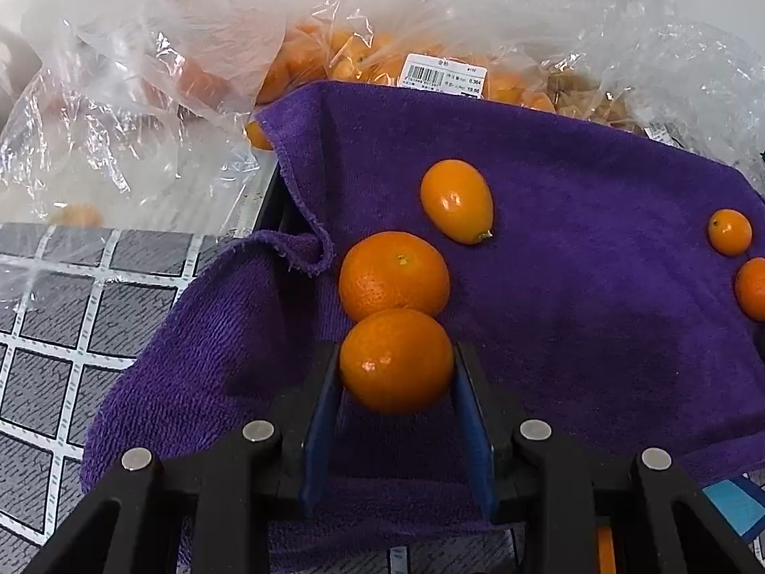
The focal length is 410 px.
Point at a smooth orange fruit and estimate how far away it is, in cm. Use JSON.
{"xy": [395, 358], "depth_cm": 10.0}
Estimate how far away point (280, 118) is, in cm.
19.2
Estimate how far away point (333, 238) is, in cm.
17.5
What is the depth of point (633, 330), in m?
0.17
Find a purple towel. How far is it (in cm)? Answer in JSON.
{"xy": [595, 304], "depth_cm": 17.4}
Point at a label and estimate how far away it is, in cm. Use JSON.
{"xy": [421, 73], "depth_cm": 26.2}
